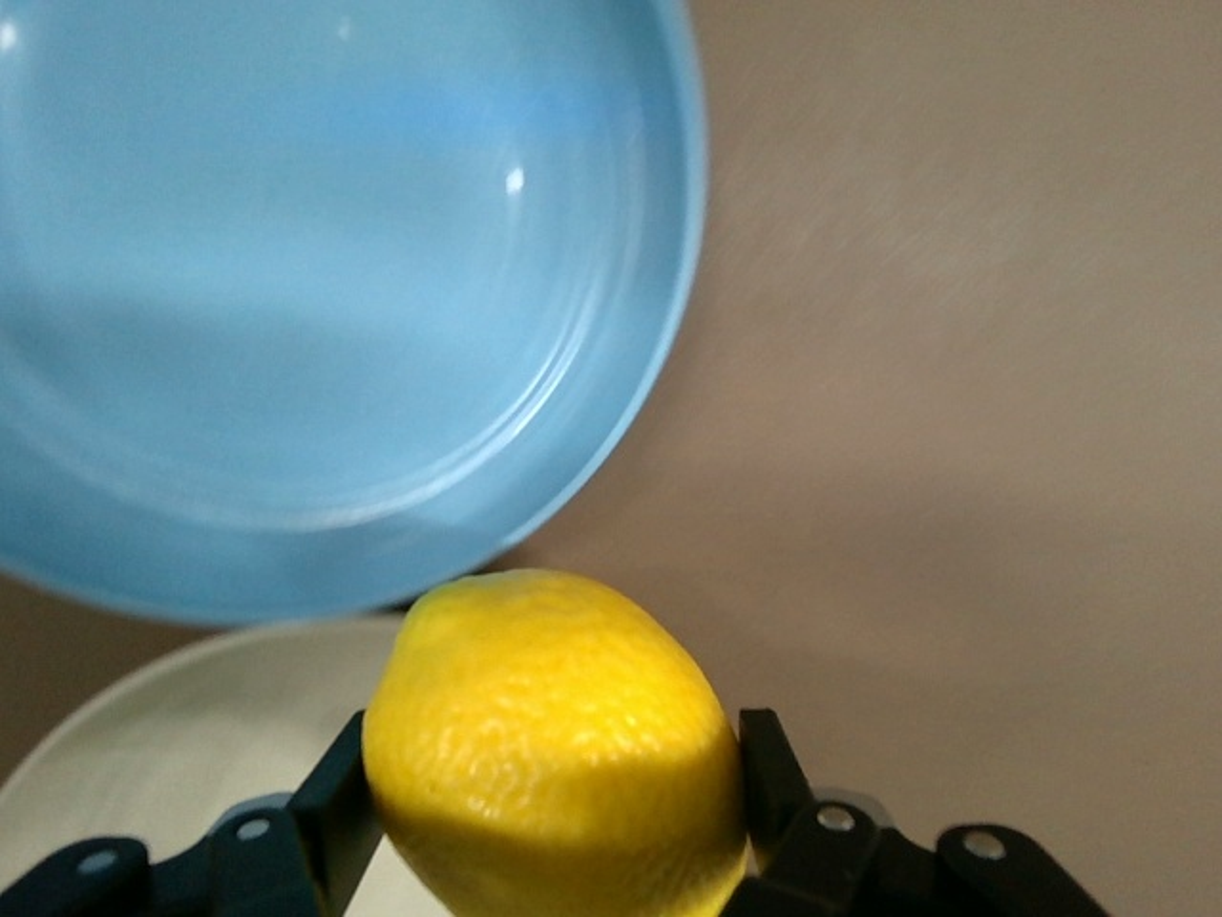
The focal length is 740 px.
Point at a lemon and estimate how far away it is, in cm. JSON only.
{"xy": [554, 772], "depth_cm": 12.1}
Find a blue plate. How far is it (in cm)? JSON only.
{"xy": [350, 258], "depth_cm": 17.3}
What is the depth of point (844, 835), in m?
0.105
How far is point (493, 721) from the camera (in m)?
0.125
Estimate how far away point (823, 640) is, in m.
0.210
